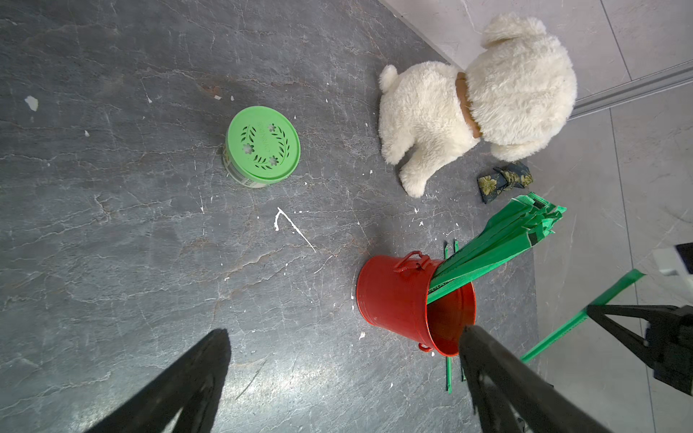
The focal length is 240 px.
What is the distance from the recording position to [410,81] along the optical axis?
0.327 metres

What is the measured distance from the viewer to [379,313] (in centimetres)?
29.3

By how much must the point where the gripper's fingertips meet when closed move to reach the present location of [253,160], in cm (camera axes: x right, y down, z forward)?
(-8.3, -9.0, 12.3)

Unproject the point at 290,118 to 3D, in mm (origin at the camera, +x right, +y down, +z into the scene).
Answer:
(-68, -102, 297)

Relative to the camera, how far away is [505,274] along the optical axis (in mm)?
579

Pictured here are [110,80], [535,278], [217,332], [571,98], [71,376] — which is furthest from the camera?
[535,278]

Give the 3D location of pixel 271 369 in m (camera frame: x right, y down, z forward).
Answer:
(-0.078, 0.160, 0.255)

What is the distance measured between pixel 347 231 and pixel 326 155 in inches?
3.90

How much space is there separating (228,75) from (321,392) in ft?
1.150

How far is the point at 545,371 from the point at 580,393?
0.243ft

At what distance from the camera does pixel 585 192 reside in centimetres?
68.1

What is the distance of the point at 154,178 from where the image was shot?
0.216 meters

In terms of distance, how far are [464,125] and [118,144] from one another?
0.369 m

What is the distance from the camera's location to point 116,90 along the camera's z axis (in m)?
0.207

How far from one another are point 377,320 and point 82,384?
0.264m

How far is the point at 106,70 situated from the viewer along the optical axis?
20.5 cm

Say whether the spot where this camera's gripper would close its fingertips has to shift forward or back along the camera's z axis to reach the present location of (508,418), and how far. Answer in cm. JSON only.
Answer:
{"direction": "back", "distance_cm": 1.7}

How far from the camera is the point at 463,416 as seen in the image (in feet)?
1.410

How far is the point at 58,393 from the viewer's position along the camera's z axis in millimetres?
173

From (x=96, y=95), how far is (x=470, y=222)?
575 mm

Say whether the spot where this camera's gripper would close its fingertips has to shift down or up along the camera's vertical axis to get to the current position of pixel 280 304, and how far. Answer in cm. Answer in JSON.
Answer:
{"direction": "down", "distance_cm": 5.0}

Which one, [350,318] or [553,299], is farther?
[553,299]

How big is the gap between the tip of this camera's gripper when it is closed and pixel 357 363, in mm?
262

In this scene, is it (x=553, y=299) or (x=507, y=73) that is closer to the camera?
(x=507, y=73)

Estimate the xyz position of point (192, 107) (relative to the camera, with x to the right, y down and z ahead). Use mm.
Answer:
(-150, -92, 238)

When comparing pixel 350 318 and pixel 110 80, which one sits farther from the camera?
pixel 350 318

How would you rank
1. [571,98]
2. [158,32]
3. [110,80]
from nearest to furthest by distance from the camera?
[110,80]
[158,32]
[571,98]
